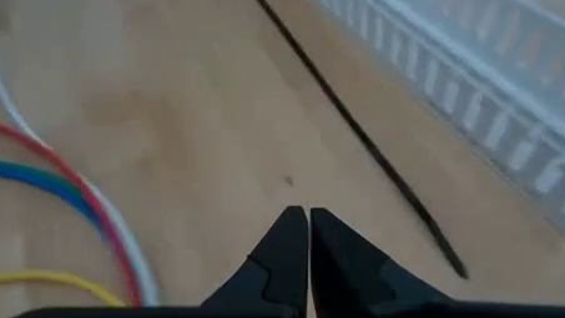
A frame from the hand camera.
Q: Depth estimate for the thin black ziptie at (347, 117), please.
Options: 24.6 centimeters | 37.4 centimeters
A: 24.6 centimeters
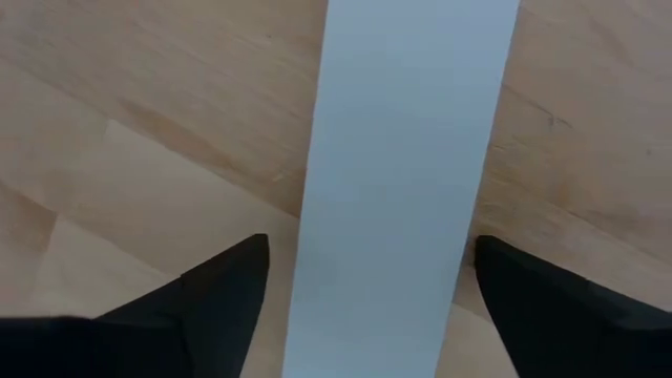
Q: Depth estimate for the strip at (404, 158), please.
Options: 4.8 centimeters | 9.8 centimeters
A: 9.8 centimeters
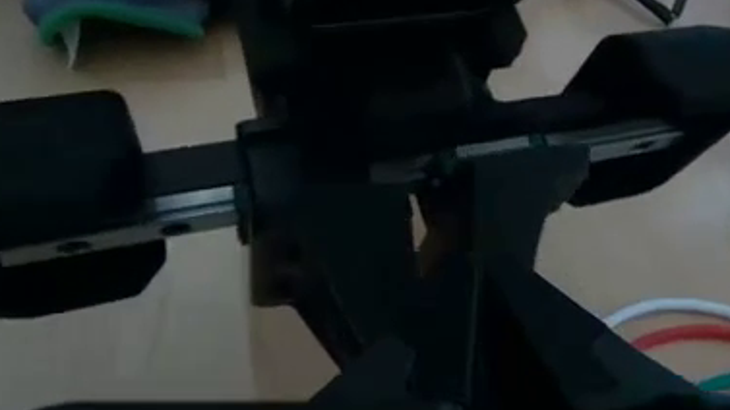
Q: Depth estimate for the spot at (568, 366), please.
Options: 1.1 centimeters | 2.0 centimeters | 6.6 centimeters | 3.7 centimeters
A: 6.6 centimeters
